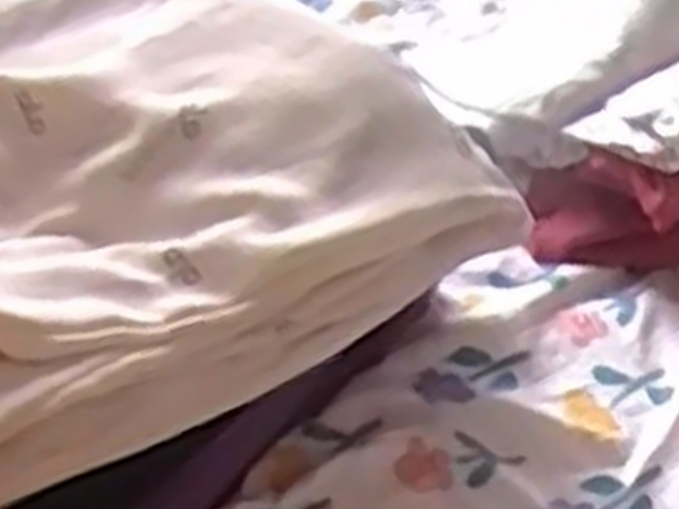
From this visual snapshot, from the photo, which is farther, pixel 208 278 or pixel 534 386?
pixel 534 386

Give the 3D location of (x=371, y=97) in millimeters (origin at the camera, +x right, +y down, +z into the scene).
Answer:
(16, -75, 687)

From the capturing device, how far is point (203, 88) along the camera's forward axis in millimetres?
717

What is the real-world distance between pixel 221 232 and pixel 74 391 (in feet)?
0.359

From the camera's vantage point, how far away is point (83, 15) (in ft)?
2.583

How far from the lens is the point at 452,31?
3.303 ft

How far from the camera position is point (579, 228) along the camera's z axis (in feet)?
2.689

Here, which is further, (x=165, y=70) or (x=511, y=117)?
(x=511, y=117)

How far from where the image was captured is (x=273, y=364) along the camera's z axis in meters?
0.659

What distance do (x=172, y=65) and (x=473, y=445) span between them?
246 millimetres

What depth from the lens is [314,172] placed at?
677 mm

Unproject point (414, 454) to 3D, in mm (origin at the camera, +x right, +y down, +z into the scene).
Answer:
(37, 99, 703)

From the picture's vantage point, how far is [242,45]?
0.725 m

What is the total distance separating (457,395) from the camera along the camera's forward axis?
0.745 m

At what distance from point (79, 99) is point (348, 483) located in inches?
9.13

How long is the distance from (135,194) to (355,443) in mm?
166

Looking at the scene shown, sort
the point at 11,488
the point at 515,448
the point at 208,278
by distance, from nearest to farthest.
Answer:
the point at 11,488 → the point at 208,278 → the point at 515,448

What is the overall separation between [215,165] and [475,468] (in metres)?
0.196

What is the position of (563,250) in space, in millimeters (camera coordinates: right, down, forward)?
(129, -3, 812)

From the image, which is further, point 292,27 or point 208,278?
point 292,27

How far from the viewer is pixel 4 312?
0.593 meters

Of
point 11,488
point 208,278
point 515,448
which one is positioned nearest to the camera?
point 11,488

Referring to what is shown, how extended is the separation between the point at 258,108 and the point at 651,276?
0.258 m
